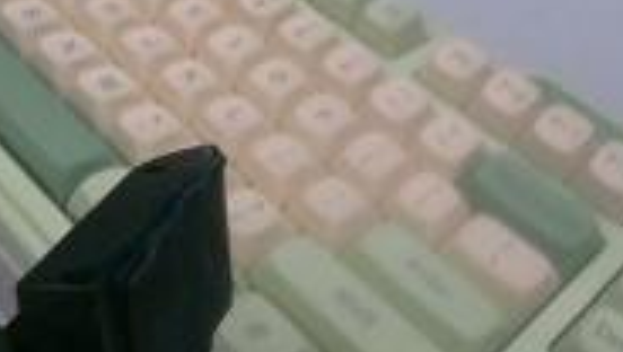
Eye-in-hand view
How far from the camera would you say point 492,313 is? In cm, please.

I'd estimate 16.0cm.

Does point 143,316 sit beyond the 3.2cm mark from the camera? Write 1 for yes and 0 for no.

1

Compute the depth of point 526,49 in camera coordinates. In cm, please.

Roughly 29.6cm.

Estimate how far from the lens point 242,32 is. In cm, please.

Looks like 22.1cm.

